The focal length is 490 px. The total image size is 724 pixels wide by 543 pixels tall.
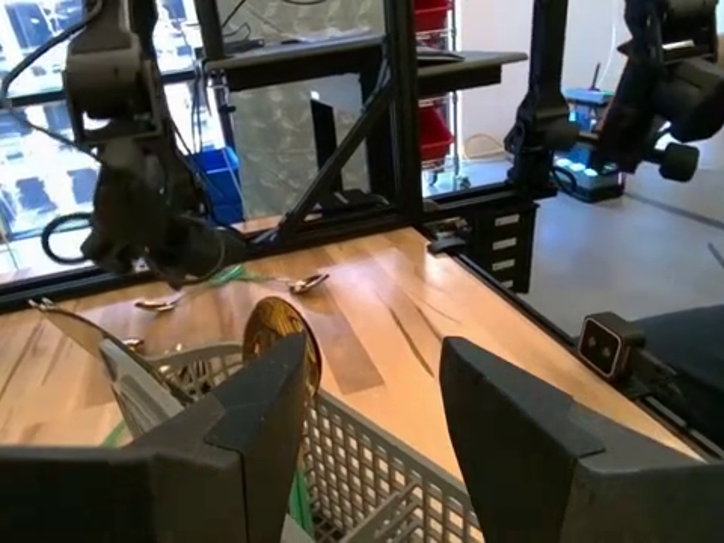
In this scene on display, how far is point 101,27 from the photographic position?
1.457 ft

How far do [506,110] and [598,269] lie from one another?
180.0 cm

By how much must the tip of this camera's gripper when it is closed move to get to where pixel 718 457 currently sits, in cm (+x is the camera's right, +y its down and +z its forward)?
(27.2, 12.4, 28.2)

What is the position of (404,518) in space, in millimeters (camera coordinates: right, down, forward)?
(21, 122, 241)

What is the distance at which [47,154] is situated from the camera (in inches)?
118.27

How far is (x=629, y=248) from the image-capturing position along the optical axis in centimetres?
233.4

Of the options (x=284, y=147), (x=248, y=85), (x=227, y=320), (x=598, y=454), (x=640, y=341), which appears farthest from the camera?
(x=284, y=147)

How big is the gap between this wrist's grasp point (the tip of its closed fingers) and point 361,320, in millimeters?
506

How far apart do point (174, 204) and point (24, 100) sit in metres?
3.217

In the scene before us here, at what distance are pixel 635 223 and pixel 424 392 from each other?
2.497 meters

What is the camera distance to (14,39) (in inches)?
106.82

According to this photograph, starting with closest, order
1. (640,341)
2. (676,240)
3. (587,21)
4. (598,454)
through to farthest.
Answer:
1. (598,454)
2. (640,341)
3. (676,240)
4. (587,21)

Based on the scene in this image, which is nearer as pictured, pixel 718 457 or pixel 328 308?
pixel 718 457

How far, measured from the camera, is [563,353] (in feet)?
1.705

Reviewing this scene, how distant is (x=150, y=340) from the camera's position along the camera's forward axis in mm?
615

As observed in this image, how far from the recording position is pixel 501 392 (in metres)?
0.077

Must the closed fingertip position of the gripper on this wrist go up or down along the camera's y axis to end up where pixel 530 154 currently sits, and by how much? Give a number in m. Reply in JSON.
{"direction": "up", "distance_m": 0.233}

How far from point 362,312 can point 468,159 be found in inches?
127.62

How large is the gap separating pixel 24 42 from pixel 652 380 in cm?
351.6

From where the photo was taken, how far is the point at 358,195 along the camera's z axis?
3.150 feet

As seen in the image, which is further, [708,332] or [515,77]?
[515,77]

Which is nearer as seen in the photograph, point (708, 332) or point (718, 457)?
point (718, 457)

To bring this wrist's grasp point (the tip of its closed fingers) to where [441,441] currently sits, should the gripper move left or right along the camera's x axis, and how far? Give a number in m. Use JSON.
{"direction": "right", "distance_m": 0.065}

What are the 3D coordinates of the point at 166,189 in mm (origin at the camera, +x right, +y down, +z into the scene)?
(-176, -74, 429)

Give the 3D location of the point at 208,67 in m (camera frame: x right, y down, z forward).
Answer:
(-0.347, -0.461, 1.081)

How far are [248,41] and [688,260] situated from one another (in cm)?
200.9

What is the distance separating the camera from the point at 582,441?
6.3 cm
